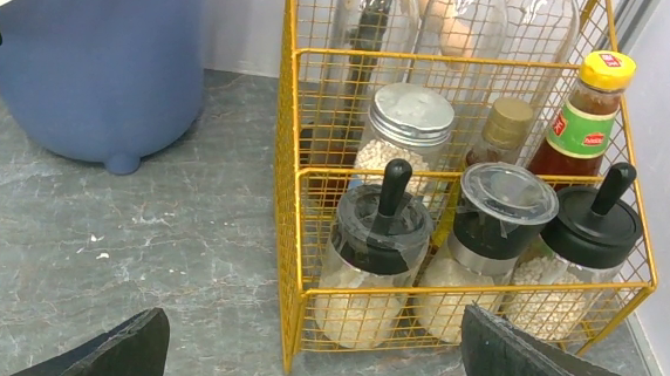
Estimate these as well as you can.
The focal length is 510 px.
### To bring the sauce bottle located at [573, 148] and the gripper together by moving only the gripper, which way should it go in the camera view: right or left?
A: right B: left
A

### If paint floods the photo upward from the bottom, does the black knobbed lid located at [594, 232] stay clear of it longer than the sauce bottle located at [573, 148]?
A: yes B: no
B

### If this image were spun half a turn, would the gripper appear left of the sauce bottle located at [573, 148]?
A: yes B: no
B

